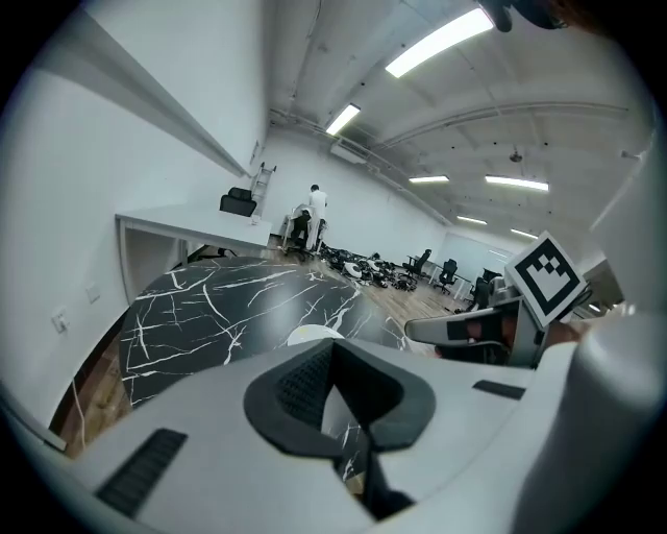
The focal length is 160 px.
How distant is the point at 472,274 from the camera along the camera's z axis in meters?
4.756

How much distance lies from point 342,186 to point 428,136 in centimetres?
266.7

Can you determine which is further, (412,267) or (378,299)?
(412,267)

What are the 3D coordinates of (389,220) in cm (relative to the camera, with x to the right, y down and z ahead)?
(204.1, -156.3, 532.6)

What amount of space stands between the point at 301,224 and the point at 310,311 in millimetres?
2632

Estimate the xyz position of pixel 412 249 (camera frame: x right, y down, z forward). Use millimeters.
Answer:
(3299, -597, 6055)

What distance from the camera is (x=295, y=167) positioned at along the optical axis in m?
3.833

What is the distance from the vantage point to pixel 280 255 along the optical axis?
3.126 m

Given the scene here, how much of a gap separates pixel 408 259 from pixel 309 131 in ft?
18.795

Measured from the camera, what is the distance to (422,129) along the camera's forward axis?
2324 mm

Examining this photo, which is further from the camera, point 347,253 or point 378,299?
point 347,253

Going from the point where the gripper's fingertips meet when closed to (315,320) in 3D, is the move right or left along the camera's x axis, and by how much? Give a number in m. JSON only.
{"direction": "left", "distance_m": 0.056}

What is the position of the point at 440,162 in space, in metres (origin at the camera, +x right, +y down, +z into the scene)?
(3.045, -2.878, 3.446)

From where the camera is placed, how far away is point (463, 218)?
529.8cm

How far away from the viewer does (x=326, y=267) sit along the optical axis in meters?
3.325

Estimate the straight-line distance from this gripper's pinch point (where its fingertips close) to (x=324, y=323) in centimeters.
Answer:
34.5

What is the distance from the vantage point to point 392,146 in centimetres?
331.9

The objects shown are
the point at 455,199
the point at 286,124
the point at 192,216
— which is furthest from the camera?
the point at 455,199

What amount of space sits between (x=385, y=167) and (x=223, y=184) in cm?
433.1

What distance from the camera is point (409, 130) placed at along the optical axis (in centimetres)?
262.8

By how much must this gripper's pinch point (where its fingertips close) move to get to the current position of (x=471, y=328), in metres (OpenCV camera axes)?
(0.129, 0.010, 0.009)

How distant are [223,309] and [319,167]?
4.680 metres

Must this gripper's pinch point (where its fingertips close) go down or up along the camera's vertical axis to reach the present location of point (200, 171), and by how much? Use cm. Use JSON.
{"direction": "up", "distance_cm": 108.9}

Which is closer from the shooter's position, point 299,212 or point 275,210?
point 299,212

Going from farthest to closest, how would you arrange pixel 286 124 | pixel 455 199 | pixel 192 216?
pixel 455 199 → pixel 286 124 → pixel 192 216

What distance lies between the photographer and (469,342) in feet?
0.381

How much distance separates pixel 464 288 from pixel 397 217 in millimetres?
3600
